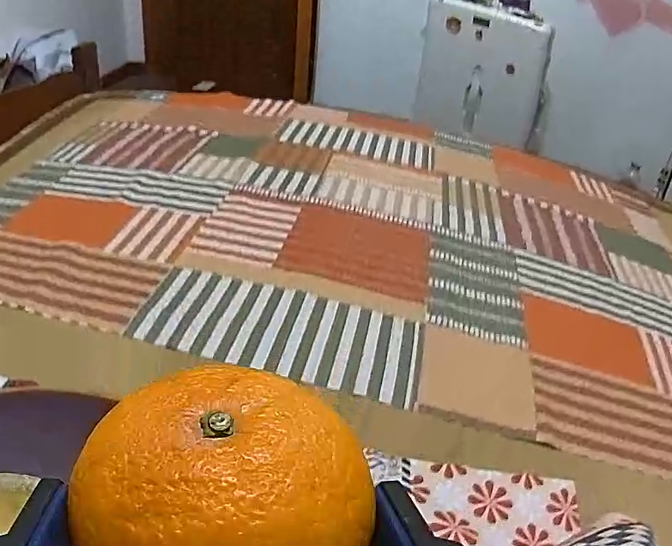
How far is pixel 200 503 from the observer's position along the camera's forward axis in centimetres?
8.0

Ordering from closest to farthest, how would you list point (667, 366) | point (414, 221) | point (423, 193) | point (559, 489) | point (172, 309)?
point (559, 489), point (172, 309), point (667, 366), point (414, 221), point (423, 193)

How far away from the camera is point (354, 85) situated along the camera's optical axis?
1.874m

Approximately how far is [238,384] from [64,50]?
6.114 feet

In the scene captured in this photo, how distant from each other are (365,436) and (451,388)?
0.359 ft

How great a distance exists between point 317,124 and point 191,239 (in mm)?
487

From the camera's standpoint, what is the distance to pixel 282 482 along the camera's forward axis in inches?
3.40

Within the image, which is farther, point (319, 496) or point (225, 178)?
point (225, 178)

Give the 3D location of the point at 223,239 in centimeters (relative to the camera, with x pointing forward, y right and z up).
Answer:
(64.8, -13.8, 4.2)

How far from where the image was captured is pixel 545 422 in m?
0.476

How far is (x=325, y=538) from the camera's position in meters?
0.085

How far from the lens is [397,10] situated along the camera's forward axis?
1.700 metres

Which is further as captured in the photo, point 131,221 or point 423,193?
point 423,193

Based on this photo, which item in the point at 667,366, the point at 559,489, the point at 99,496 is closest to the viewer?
the point at 99,496

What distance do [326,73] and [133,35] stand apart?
1206mm

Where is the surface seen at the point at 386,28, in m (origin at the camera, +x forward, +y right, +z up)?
(1.742, 0.215, 0.862)

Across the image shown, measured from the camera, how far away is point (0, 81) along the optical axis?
1430mm

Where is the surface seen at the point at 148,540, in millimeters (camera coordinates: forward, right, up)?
(77, -30, -45)

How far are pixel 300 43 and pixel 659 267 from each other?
1.418 meters

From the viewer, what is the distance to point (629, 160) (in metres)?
1.774

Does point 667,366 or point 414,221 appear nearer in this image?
point 667,366

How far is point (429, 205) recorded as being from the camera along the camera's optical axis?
0.797 metres

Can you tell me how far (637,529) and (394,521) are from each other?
0.281m
